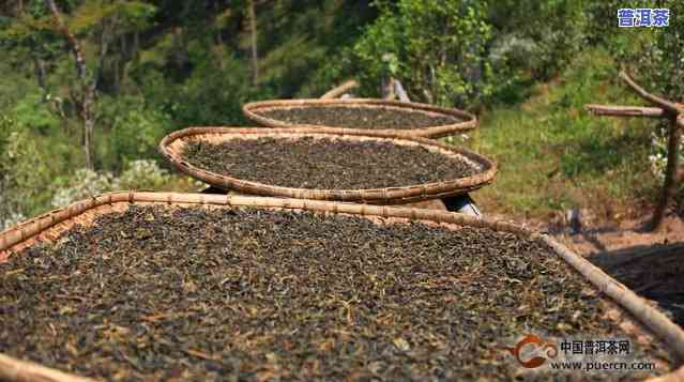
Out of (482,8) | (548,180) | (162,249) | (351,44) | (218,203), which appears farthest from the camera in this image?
(351,44)

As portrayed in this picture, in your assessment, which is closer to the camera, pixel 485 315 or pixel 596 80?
pixel 485 315

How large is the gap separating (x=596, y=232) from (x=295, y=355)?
4.76 m

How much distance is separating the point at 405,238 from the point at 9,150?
8.71 metres

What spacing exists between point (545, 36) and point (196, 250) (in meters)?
8.72

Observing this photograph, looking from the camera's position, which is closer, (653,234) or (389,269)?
(389,269)

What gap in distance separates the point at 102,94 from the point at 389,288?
2146 centimetres

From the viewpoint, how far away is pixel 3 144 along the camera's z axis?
9.76 m

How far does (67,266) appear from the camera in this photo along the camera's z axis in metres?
2.50

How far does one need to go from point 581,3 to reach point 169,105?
973 cm

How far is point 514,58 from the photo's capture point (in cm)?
1032

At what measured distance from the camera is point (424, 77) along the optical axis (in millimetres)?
8969

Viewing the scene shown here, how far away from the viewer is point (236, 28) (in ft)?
83.9

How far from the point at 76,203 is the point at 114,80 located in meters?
23.9

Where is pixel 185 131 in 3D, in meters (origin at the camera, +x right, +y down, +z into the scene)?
(-0.93, -0.35, 4.24)

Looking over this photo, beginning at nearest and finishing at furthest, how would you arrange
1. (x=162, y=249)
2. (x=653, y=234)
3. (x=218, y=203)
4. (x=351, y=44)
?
1. (x=162, y=249)
2. (x=218, y=203)
3. (x=653, y=234)
4. (x=351, y=44)

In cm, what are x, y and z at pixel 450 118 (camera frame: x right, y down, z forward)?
(85, -57, 560)

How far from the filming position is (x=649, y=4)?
7.90 metres

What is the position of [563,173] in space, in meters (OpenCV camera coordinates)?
(2.26, -0.17, 7.30)

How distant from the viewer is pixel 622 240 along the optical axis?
5820 mm

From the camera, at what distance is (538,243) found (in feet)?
9.57

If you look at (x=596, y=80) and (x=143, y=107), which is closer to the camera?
(x=596, y=80)

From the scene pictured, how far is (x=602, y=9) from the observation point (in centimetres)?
926
